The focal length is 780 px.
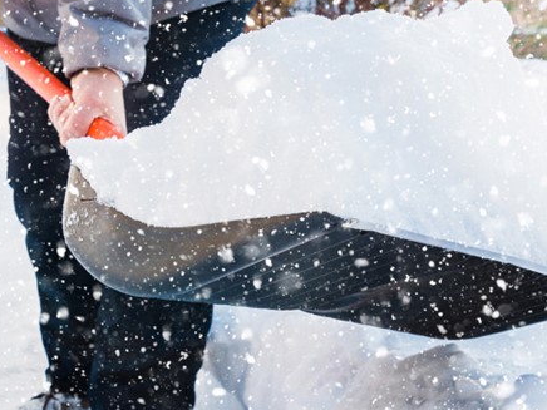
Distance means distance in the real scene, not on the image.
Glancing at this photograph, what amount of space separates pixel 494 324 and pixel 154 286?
69 centimetres

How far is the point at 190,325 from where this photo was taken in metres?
1.43

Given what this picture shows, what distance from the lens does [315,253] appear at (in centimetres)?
100

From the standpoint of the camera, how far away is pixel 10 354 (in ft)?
7.35

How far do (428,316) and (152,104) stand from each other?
25.7 inches

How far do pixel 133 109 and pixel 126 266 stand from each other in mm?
439

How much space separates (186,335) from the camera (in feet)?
4.68

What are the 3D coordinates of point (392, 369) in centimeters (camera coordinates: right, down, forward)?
(24, 33, 155)

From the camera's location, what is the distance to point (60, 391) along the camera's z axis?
191 centimetres

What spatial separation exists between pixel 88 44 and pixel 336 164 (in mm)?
479

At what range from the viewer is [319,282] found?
116 cm

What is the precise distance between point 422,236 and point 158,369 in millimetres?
681

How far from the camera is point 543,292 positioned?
1.22 meters

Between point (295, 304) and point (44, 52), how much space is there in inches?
31.7

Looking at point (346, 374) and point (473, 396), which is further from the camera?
point (346, 374)

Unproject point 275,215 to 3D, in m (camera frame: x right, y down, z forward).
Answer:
(0.00, 0.01, 0.93)

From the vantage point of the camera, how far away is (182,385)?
146cm

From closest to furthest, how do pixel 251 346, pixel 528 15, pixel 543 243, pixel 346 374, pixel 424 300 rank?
1. pixel 543 243
2. pixel 424 300
3. pixel 346 374
4. pixel 251 346
5. pixel 528 15

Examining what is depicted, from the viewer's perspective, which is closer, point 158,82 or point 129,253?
point 129,253

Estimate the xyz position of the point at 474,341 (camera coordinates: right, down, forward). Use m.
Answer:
(0.44, 0.30, 1.67)

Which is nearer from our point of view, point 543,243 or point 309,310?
point 543,243

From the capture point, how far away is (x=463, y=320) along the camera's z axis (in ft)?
4.83

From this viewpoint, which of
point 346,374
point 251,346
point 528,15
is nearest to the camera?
point 346,374
